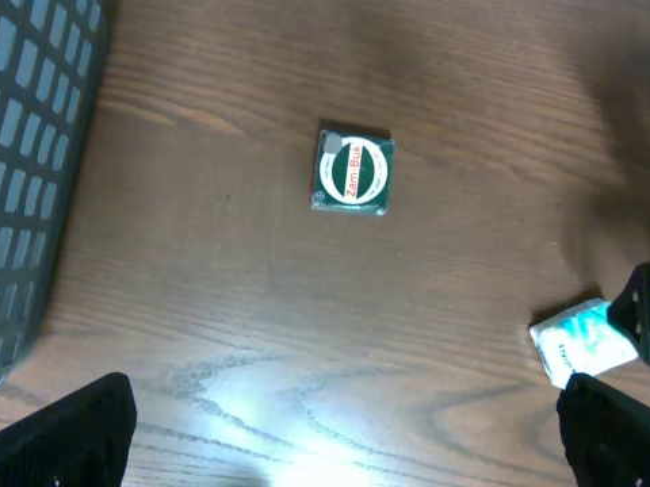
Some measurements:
Along the viewing direction, how far away is the point at <18, 200>?
(1) 18.2 in
(2) 11.1 in
(3) 6.8 in
(4) 4.1 in
Answer: 2
Along the viewing direction, how far away is the point at <279, 232>?
(1) 7.2 in
(2) 10.3 in
(3) 5.0 in
(4) 14.9 in
Answer: 4
Along the viewing direction, how far away is the point at <641, 76>?
(1) 16.0 in
(2) 27.9 in
(3) 48.4 in
Answer: 1
Along the viewing direction, how far away is the point at <406, 269>?
(1) 30.3 in
(2) 15.1 in
(3) 61.0 in
(4) 122.8 in
Answer: 2
Along the viewing direction, how far away is the point at <268, 29>?
(1) 3.9 in
(2) 15.4 in
(3) 30.8 in
(4) 7.7 in
Answer: 2
Along the viewing direction, how far away is the point at <398, 420>?
(1) 14.7 in
(2) 9.9 in
Answer: 1
Depth to the point at <10, 372>, please.
(1) 1.3 in
(2) 12.9 in
(3) 2.8 in
(4) 6.0 in
Answer: 2
